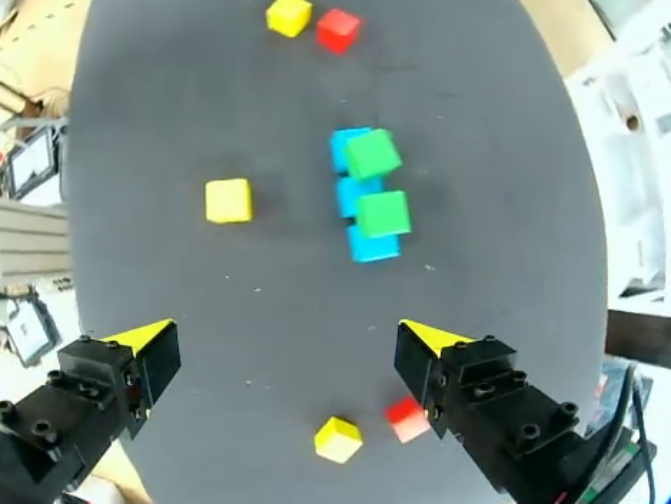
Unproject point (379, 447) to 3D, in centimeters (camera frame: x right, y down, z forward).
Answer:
(5.3, 20.8, 27.0)

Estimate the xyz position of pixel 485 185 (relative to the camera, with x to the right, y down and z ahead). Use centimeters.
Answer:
(15.6, -6.3, 27.8)

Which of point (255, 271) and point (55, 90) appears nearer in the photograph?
point (255, 271)

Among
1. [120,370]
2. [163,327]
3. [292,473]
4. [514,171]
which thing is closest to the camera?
[120,370]

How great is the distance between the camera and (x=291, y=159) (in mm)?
252

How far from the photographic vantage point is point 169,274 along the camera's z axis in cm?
23.9

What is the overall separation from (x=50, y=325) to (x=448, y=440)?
1.009 metres

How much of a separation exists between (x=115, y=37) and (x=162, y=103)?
0.143m

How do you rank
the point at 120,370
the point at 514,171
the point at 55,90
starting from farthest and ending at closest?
the point at 55,90, the point at 514,171, the point at 120,370

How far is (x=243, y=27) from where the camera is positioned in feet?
0.797

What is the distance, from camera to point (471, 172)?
0.276m

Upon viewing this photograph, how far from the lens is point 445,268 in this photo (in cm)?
27.2

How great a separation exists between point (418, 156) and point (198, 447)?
1.205ft

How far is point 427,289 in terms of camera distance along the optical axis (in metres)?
0.270

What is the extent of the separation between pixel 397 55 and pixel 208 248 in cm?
27.1

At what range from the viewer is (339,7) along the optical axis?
10.11 inches

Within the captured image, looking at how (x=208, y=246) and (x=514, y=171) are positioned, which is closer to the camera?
(x=208, y=246)

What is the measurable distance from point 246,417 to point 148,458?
0.150m

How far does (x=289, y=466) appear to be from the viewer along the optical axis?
259 millimetres

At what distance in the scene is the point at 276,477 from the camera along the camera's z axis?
0.258 m

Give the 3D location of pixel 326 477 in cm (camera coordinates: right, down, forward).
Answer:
(0.0, 25.0, 26.5)

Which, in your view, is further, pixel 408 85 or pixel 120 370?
pixel 408 85

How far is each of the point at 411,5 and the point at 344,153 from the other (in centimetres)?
23.8
